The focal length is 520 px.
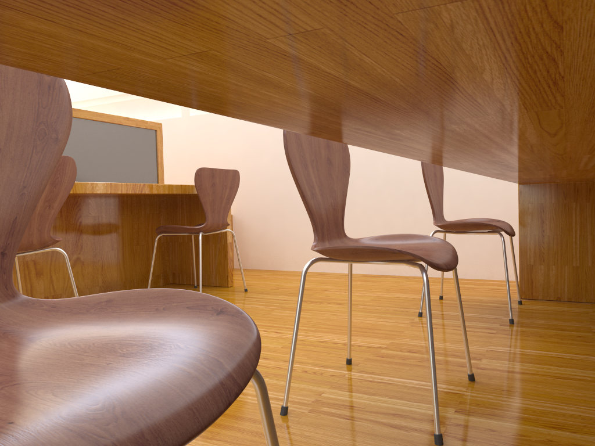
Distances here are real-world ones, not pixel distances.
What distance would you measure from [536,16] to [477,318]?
2.11 meters

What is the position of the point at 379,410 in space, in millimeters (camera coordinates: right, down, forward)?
(193, 445, 1219)

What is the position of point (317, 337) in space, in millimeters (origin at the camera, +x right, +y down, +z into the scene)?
(74, 421, 1890)

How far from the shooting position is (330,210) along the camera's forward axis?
137 cm

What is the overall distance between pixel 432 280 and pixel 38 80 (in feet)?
9.16

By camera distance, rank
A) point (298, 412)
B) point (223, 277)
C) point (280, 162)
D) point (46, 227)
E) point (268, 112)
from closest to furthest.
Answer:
point (268, 112) < point (298, 412) < point (46, 227) < point (223, 277) < point (280, 162)

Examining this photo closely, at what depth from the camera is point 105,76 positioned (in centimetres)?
24

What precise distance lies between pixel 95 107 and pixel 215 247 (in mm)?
2616

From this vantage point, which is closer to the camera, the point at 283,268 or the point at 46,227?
the point at 46,227

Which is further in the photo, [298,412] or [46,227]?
[46,227]

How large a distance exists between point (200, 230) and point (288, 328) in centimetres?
88

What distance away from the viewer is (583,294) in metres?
2.37

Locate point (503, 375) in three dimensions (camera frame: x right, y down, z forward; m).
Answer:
(0.58, 0.43, 1.44)

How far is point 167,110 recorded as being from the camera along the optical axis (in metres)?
4.49

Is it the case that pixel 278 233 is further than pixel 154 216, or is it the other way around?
pixel 278 233

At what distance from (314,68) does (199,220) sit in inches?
117

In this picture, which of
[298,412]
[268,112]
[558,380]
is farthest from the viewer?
[558,380]

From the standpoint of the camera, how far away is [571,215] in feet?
7.82

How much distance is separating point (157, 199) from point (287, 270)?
3.60ft

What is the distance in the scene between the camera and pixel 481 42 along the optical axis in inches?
7.9

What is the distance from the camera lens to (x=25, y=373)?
421 mm

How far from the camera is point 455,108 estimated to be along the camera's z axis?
1.13 feet

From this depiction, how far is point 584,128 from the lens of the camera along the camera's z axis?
464 millimetres
